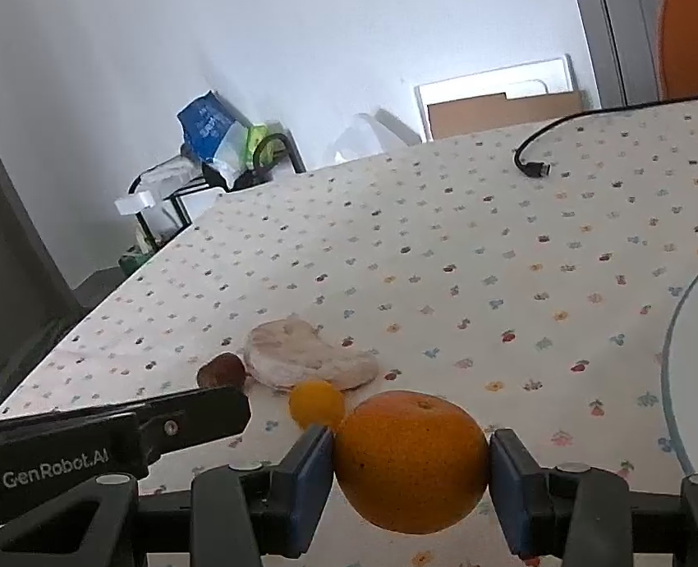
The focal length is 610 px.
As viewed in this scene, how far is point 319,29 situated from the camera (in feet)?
5.799

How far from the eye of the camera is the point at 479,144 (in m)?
0.512

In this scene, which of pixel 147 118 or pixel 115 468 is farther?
pixel 147 118

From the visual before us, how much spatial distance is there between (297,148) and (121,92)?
2.538ft

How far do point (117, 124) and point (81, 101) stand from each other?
207 millimetres

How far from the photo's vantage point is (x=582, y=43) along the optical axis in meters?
1.496

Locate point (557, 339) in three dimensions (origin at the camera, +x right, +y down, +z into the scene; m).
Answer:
(0.091, 0.024, 0.257)

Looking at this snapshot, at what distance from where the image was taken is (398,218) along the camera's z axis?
1.422ft

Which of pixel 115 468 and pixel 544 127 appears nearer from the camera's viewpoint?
pixel 115 468

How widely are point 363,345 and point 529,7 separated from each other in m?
1.496

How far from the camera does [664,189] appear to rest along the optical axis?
33.3 centimetres

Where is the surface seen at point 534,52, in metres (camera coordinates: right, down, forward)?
(0.502, -0.645, 1.564)

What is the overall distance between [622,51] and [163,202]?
5.403ft

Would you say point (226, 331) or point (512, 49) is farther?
point (512, 49)

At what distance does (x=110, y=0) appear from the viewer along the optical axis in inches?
77.03

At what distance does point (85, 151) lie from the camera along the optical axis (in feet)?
7.867

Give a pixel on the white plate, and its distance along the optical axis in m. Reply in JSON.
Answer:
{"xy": [672, 375], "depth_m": 0.164}

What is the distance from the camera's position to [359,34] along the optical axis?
1.730 m
